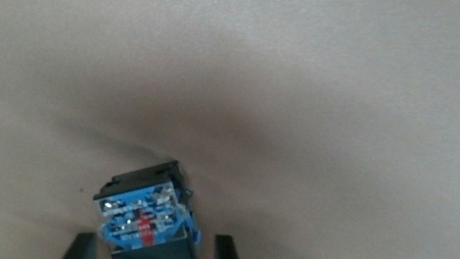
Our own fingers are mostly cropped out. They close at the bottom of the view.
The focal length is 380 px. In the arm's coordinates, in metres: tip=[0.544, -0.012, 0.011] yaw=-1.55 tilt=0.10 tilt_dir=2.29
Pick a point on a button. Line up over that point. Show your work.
Button: pixel (151, 229)
Going straight down, the gripper lands at: (156, 256)
Offset right in the image ≈ 0.001 m
Offset up in the image ≈ 0.022 m
Image right, in the arm's axes = (cos(yaw), sin(yaw)) = (cos(-1.55), sin(-1.55)) = (0.021, -1.000)
Image up, in the arm's axes = (-sin(yaw), cos(yaw)) = (1.000, 0.021)
Move = offset right · image right + offset up · image up = 0.001 · (0.021, -1.000) + 0.022 · (1.000, 0.021) = (0.022, -0.001) m
Target = tip + move = (0.544, -0.012) + (0.022, -0.001) = (0.566, -0.013) m
Distance to move = √(0.022² + (-0.001)²) = 0.022 m
Lined up before the move (within 0.02 m)? 0.022 ≥ 0.02, so no
